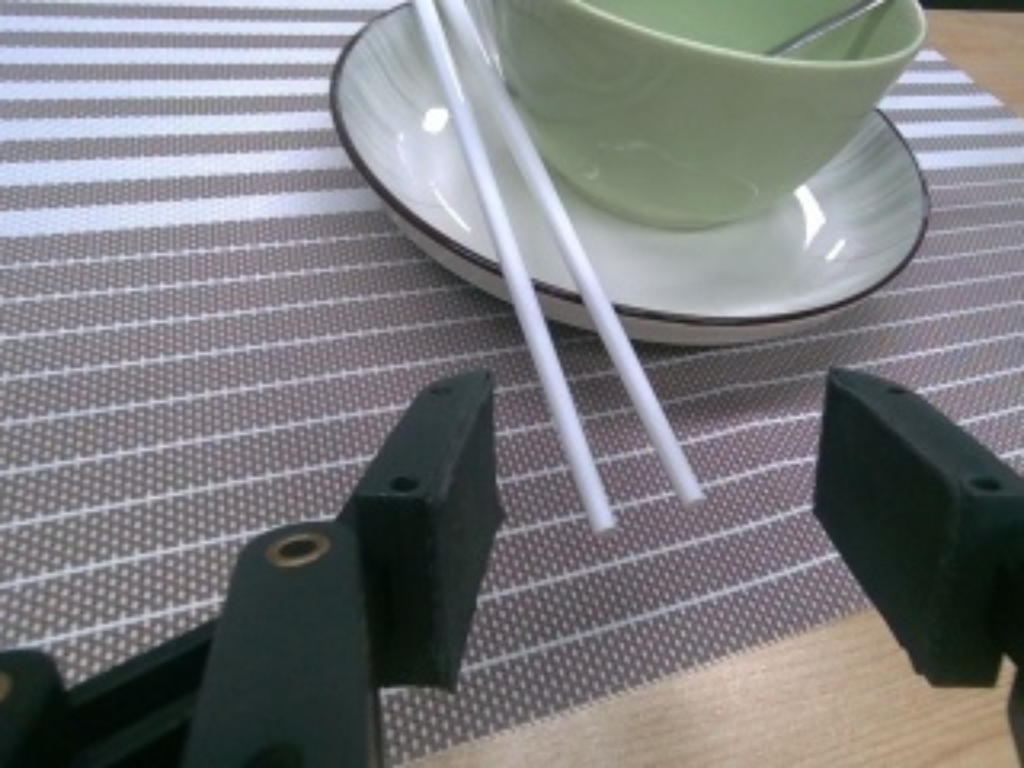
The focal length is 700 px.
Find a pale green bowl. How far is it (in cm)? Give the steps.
Location: (686, 126)
Edges: (523, 113), (868, 113)
Size in pixels = 868 - 523 = 345 px
Physical size ≈ 8.9 cm
Depth = focal length · physical size / size in pixels = 700 · 8.9 / 345 = 18.1 cm
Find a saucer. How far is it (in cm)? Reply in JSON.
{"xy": [734, 283], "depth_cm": 20.4}
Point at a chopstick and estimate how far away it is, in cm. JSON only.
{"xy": [526, 155], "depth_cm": 17.7}
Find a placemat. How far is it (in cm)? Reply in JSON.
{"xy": [187, 321], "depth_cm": 17.2}
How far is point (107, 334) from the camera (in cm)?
16.5
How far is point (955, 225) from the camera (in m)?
0.260
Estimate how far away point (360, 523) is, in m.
0.070
